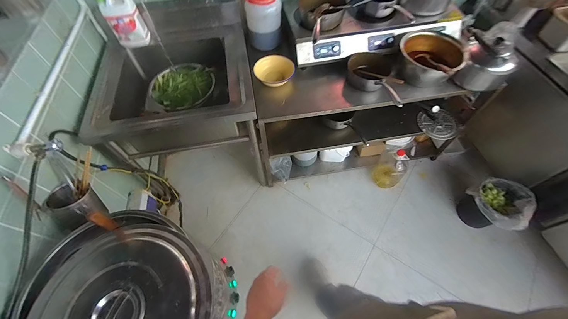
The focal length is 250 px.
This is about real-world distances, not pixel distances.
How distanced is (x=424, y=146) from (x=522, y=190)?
562 mm

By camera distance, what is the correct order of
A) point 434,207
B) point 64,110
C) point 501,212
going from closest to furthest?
point 64,110, point 501,212, point 434,207

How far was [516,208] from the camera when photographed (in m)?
1.271

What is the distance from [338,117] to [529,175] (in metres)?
0.975

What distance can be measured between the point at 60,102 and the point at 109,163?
0.305 metres

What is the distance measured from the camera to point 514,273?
127.6 cm

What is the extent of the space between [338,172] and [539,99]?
1.012 metres

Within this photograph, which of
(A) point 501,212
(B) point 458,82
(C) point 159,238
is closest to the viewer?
(C) point 159,238

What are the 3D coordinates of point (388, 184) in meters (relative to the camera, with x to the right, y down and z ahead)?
(0.676, 0.163, 1.636)

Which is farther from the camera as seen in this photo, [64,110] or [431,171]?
[431,171]

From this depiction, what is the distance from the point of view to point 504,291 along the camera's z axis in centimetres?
125.7

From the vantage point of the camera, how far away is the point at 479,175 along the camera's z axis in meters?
1.583

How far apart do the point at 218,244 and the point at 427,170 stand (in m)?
1.376

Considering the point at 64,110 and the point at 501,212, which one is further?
the point at 501,212

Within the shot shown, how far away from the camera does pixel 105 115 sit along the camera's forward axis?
3.347 feet

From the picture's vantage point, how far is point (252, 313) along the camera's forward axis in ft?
1.604

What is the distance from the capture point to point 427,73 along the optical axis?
1.088 meters

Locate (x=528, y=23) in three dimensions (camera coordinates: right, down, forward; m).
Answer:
(1.124, -0.626, 1.170)

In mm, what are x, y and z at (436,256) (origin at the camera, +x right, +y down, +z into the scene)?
(870, 555, 1450)

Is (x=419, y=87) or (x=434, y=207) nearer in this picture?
(x=419, y=87)

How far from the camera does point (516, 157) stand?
4.323 ft

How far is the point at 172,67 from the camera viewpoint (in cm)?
130.5

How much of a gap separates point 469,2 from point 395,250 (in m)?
1.446
